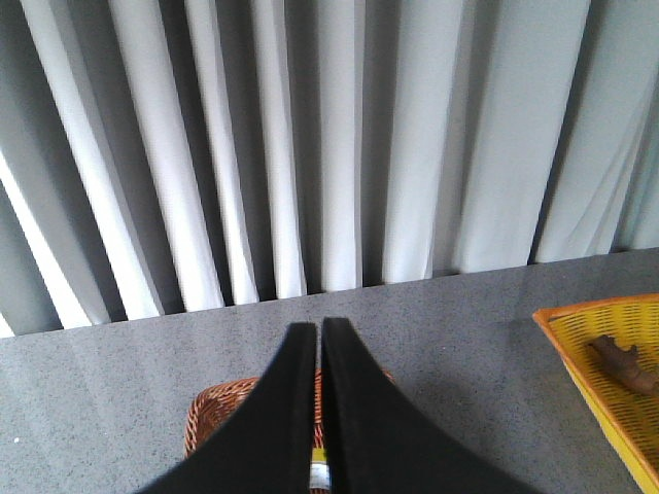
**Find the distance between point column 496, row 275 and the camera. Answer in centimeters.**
86.9 cm

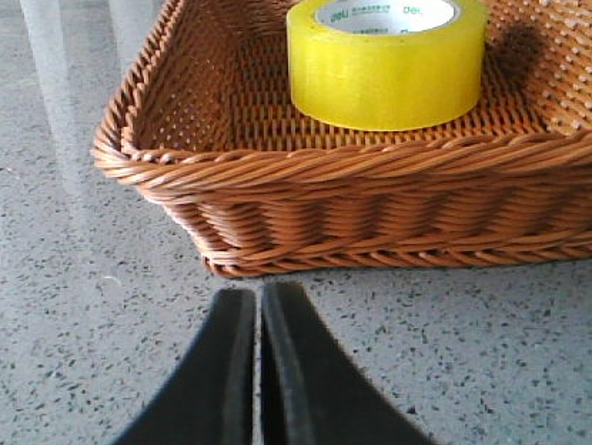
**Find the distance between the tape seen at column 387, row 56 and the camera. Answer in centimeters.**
35.1 cm

